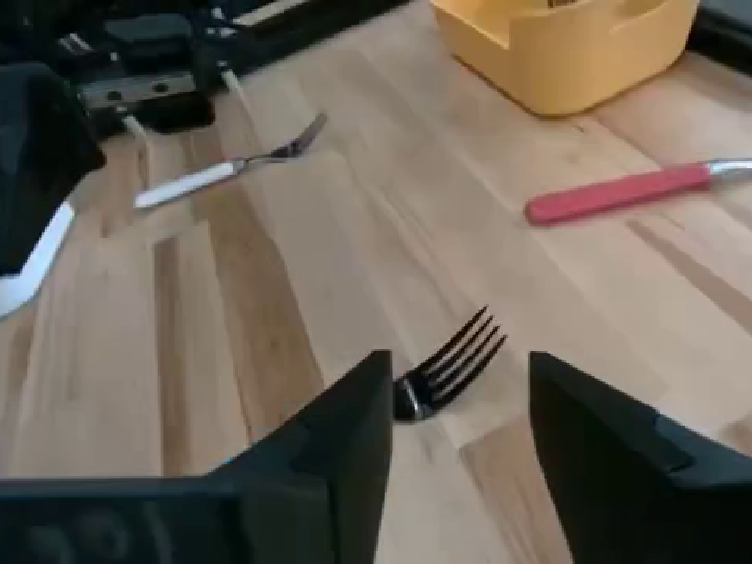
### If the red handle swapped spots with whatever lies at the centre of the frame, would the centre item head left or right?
right

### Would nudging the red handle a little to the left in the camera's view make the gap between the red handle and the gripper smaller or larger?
smaller

